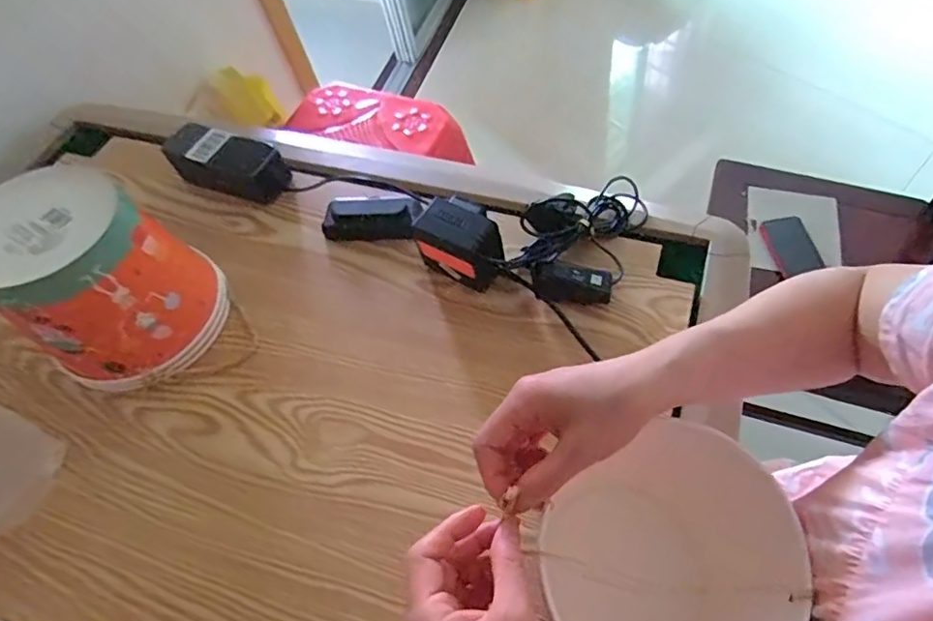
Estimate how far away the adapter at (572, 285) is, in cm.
57.6
